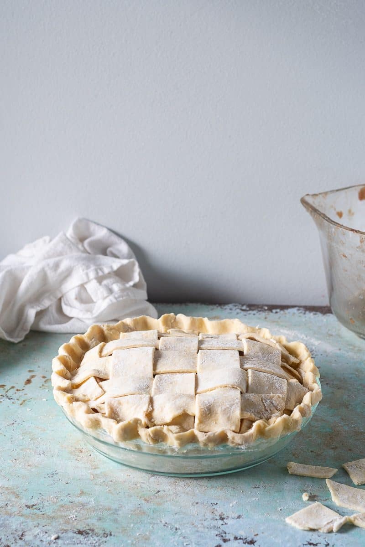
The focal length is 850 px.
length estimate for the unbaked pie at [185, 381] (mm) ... 250
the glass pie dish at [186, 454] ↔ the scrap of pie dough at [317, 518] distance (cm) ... 13
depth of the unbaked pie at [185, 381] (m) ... 0.79
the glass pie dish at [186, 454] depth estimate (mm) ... 742
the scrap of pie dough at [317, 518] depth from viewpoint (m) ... 0.73
